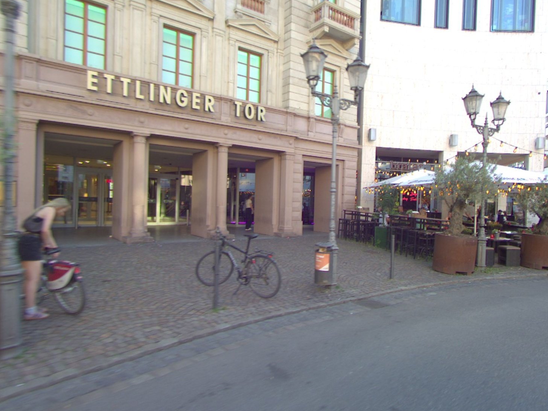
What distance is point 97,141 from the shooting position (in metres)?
12.5

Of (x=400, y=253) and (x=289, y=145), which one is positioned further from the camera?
(x=289, y=145)

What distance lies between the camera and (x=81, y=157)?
17296 millimetres

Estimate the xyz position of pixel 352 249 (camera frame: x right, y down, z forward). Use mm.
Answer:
(2523, 1354, 11983)

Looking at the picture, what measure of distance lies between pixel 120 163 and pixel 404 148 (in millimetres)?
13741

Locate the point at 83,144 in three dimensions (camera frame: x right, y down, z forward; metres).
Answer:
(-6.48, -2.00, 12.95)

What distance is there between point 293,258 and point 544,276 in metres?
6.08

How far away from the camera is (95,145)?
43.1ft

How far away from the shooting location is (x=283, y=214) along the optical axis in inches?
592

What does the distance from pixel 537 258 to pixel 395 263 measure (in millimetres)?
3921

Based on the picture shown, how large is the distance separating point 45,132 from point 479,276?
483 inches

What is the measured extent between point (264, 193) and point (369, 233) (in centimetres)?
468

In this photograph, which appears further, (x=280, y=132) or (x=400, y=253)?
(x=280, y=132)

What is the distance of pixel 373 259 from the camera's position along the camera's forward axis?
10.2 m

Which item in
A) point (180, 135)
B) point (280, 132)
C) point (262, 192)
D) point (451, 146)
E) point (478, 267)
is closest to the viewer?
point (478, 267)

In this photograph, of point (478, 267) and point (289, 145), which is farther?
point (289, 145)

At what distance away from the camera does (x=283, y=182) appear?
49.3ft

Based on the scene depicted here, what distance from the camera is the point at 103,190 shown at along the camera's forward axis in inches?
691

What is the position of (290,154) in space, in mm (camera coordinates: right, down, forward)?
(686, -1945, 14929)

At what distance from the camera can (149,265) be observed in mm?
8339

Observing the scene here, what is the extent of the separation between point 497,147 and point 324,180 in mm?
9166

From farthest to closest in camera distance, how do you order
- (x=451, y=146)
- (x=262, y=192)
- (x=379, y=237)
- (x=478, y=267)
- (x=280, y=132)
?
(x=451, y=146), (x=262, y=192), (x=280, y=132), (x=379, y=237), (x=478, y=267)

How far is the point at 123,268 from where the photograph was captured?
7999 millimetres
